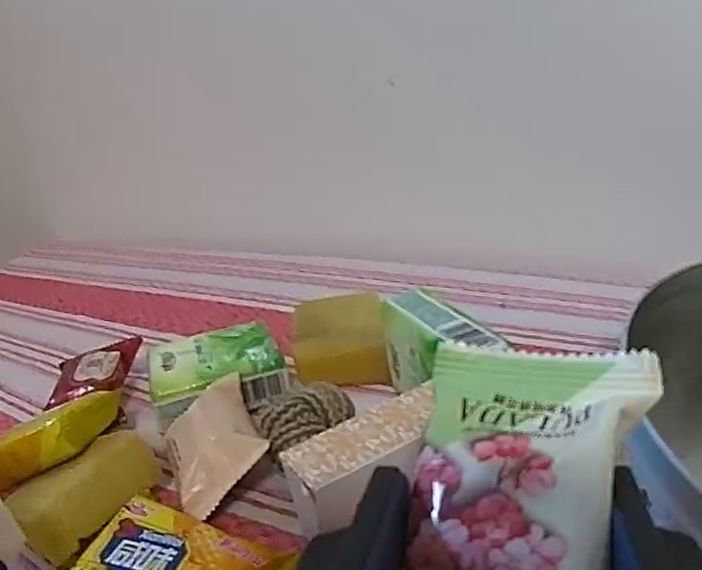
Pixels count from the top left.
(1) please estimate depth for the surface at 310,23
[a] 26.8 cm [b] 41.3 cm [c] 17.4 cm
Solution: b
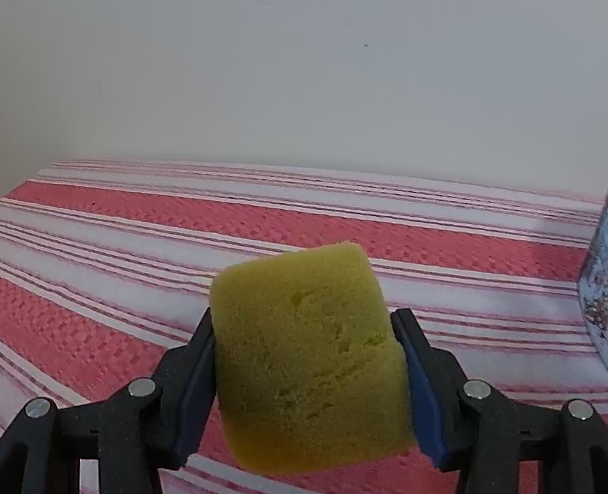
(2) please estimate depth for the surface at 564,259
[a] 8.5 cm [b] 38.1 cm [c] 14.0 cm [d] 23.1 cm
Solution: d
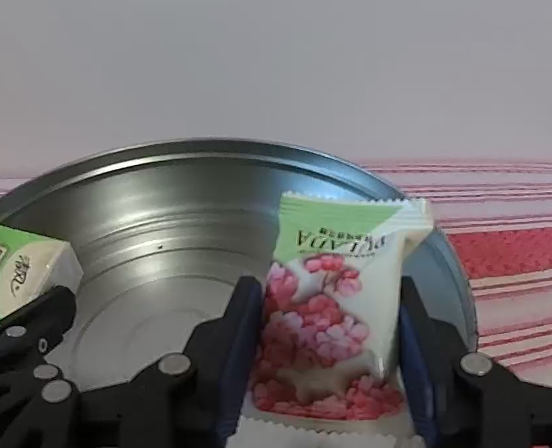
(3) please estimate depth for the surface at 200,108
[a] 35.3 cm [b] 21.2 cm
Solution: a
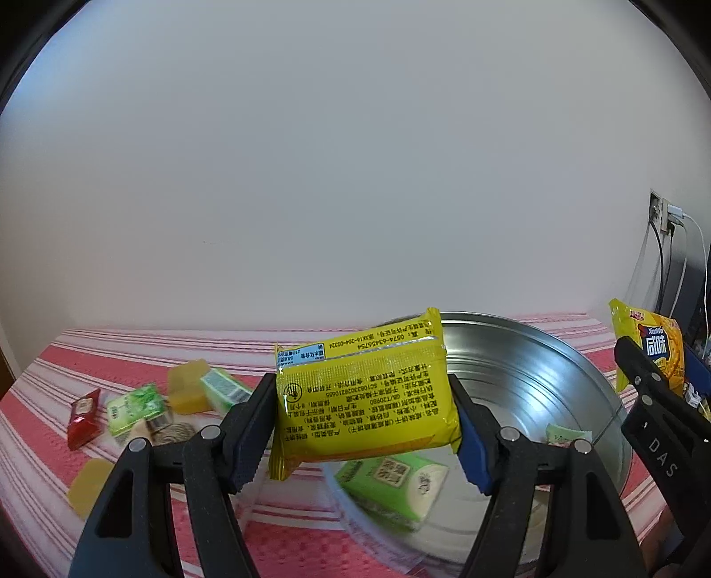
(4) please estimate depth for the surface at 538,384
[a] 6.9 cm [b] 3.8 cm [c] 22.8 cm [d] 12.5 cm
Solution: c
